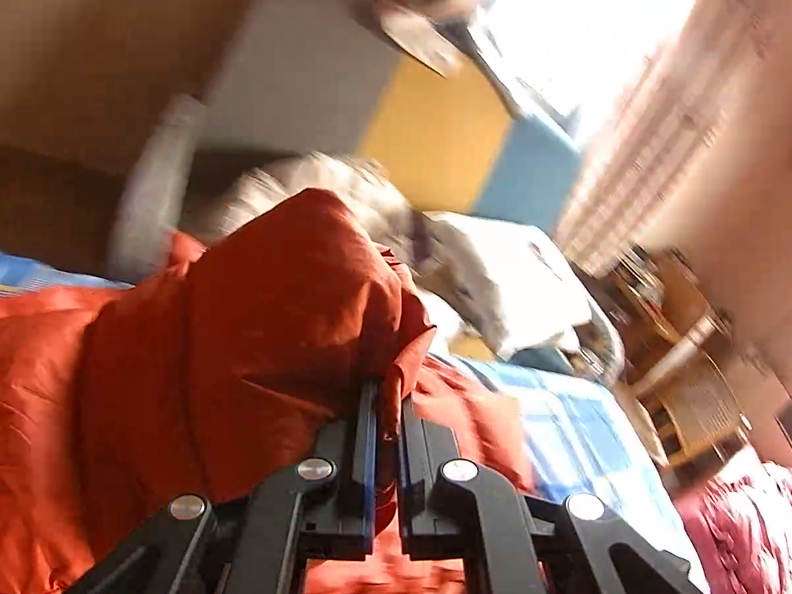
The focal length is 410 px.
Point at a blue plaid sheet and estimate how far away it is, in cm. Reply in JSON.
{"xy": [583, 445], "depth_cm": 51.6}
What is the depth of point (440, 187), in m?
1.04
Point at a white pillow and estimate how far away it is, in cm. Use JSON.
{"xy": [517, 289], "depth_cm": 81.6}
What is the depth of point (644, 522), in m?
0.45
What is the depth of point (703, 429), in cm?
102.8
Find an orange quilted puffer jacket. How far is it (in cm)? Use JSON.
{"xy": [260, 361], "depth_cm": 11.6}
